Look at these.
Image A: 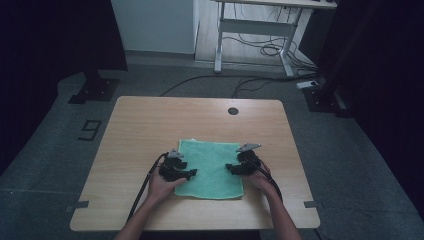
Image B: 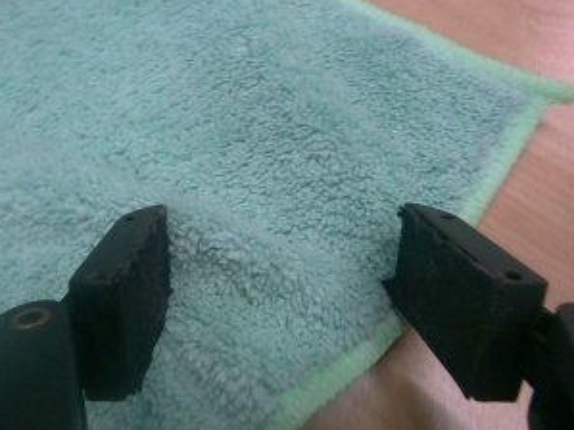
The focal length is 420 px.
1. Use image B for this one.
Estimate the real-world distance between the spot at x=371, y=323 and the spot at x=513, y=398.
approx. 2.8 cm
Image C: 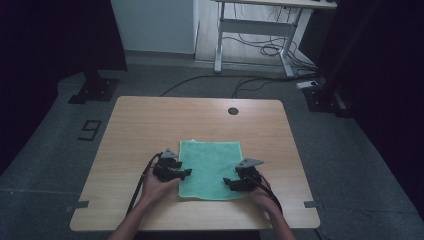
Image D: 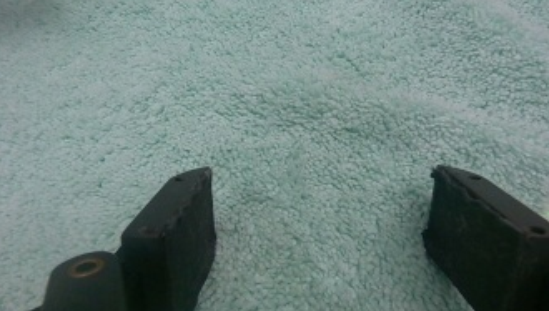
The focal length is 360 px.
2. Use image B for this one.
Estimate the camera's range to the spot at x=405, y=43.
approx. 13.8 cm
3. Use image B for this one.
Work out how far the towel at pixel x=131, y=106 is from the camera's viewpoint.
approx. 12.0 cm
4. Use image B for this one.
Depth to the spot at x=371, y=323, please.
approx. 9.2 cm
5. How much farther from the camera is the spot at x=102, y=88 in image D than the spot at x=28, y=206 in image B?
3.6 cm
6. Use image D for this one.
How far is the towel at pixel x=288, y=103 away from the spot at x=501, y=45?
approx. 8.1 cm
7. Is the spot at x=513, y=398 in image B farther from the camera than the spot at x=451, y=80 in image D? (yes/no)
no
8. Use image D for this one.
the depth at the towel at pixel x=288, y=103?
approx. 11.8 cm
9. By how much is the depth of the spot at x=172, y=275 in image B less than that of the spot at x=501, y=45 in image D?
3.4 cm
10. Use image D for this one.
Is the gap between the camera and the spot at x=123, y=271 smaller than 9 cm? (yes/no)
yes
